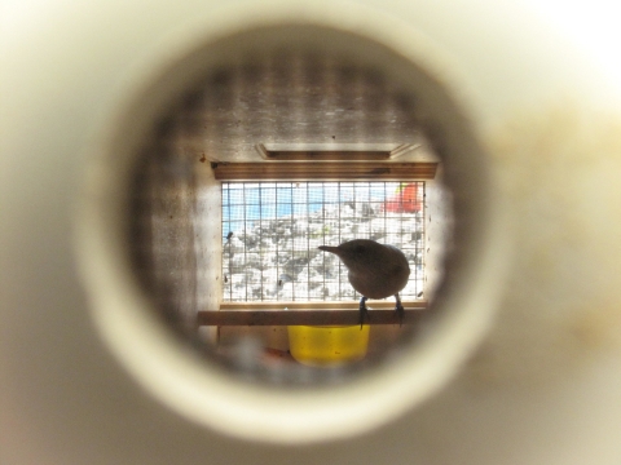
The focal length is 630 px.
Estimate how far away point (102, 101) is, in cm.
32.7
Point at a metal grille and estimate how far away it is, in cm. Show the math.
Position in the image: (305, 225)
Edge pixels: (223, 251), (422, 220)
Span in pixels = √((422 - 223)² + (251 - 220)²) = 201 px
Physical span ≈ 25.3 cm
Distance from the camera = focal length · physical span / span in pixels = 630 · 25.3 / 201 = 79.3 cm
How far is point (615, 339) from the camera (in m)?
0.331
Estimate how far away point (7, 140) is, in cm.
32.6
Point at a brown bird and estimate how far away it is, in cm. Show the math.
Position in the image: (373, 271)
Edge pixels: (346, 242), (404, 310)
Span in pixels = √((404 - 346)² + (310 - 242)²) = 89 px
Physical span ≈ 8.7 cm
Distance from the camera = focal length · physical span / span in pixels = 630 · 8.7 / 89 = 61.6 cm
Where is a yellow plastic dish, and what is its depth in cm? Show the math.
Position in the image: (327, 344)
Edge pixels: (289, 345), (368, 342)
Span in pixels = √((368 - 289)² + (345 - 342)²) = 79 px
Physical span ≈ 9.1 cm
Distance from the camera = focal length · physical span / span in pixels = 630 · 9.1 / 79 = 72.6 cm
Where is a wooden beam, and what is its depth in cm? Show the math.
Position in the image: (303, 317)
Edge pixels: (197, 319), (424, 311)
Span in pixels = √((424 - 197)² + (319 - 311)²) = 227 px
Physical span ≈ 20.1 cm
Distance from the camera = focal length · physical span / span in pixels = 630 · 20.1 / 227 = 55.8 cm
